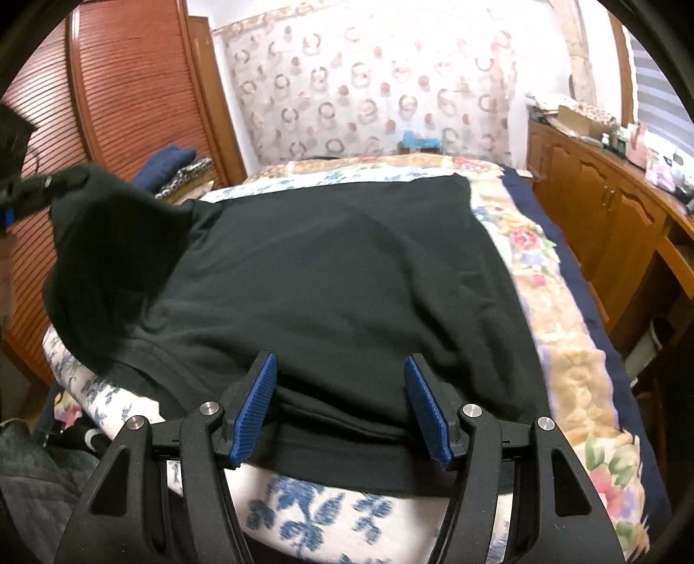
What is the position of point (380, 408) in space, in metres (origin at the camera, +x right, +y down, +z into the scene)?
(0.020, 0.057, 0.119)

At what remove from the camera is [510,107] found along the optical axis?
4.365 feet

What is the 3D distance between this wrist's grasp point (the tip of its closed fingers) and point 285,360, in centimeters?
3.2

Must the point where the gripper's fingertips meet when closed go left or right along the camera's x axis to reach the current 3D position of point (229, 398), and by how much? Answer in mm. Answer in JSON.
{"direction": "left", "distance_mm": 38}

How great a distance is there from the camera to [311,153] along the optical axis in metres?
2.040

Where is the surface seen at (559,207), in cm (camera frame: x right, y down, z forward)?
(134.2, -48.9, 117.1)

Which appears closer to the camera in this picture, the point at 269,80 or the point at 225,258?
the point at 225,258

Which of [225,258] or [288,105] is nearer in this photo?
[225,258]

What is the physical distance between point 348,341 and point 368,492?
0.272ft

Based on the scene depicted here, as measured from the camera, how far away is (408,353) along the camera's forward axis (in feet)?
0.448

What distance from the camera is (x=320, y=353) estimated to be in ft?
0.474

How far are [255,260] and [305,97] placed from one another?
209.6 centimetres

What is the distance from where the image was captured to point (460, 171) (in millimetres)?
1068

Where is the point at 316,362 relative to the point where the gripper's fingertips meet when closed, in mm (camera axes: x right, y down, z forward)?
(-13, 3, 11)

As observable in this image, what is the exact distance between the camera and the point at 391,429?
0.115 m

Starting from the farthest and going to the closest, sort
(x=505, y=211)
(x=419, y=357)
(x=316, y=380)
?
(x=505, y=211) → (x=316, y=380) → (x=419, y=357)

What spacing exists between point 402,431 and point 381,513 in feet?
0.140

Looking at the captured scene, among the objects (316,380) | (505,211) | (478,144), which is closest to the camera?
(316,380)

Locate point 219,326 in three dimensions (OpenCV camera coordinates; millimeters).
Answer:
(-79, 25, 164)

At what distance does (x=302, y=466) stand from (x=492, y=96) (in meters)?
2.183

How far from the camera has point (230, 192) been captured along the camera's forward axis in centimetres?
46.5

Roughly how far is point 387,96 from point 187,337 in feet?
6.829

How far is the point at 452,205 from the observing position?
0.229m

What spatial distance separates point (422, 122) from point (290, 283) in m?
2.011

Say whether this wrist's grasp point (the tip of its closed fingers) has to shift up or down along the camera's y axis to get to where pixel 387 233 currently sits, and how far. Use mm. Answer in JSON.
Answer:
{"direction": "up", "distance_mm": 80}

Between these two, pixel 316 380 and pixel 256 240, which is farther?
pixel 256 240

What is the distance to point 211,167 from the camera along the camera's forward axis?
0.494 metres
